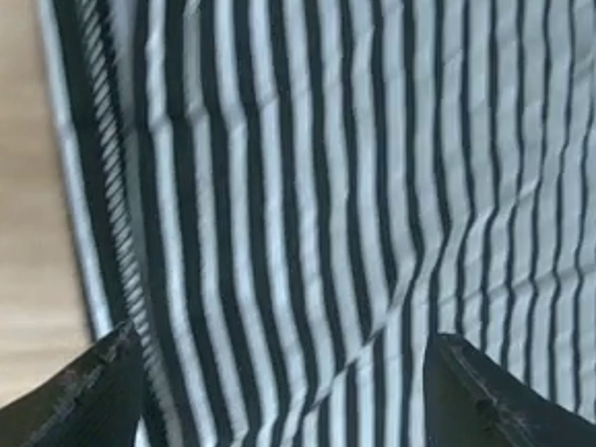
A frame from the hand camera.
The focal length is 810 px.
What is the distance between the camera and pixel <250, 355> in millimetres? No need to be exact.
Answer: 226
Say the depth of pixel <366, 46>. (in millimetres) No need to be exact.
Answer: 216
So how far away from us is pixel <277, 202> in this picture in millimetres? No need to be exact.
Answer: 217
